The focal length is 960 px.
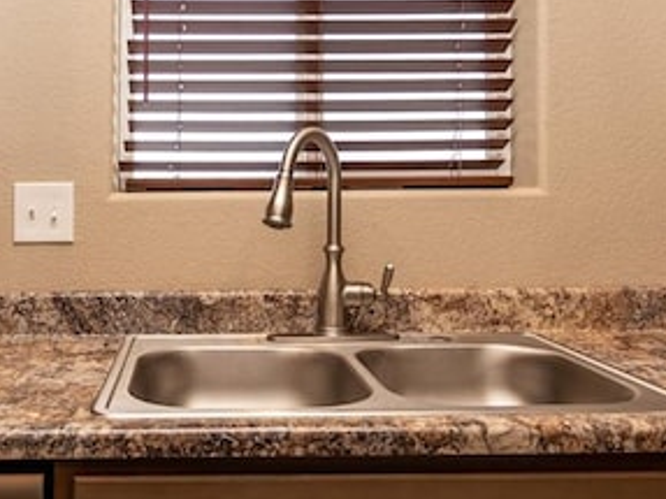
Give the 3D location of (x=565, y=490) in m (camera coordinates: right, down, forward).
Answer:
(0.26, 0.27, 1.05)

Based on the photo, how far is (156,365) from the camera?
1563 millimetres

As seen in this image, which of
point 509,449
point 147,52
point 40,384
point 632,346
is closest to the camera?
point 509,449

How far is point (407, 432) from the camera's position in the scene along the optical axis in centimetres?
103

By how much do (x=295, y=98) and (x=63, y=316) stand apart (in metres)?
0.60

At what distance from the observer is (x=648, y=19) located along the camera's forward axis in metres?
1.81

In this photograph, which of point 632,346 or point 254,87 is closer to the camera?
point 632,346

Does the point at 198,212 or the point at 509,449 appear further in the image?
the point at 198,212

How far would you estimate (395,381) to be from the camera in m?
1.63

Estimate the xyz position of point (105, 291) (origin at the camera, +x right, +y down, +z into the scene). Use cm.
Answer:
(-41, 8, 177)

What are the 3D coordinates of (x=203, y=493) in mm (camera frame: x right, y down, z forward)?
(-141, 265, 1038)

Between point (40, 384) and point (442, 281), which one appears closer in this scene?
point (40, 384)

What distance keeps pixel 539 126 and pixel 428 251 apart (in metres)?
0.32

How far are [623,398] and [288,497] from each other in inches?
19.4

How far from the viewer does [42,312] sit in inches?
68.9

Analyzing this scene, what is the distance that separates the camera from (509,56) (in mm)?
1894

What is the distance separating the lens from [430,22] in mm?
1901

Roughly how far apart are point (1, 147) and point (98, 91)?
202 mm

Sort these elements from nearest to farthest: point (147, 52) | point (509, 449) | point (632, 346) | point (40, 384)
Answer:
point (509, 449), point (40, 384), point (632, 346), point (147, 52)

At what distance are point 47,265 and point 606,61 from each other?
110 cm

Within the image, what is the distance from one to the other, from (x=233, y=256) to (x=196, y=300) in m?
0.11

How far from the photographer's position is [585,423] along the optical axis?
3.43 feet

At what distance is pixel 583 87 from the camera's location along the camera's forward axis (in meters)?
1.81
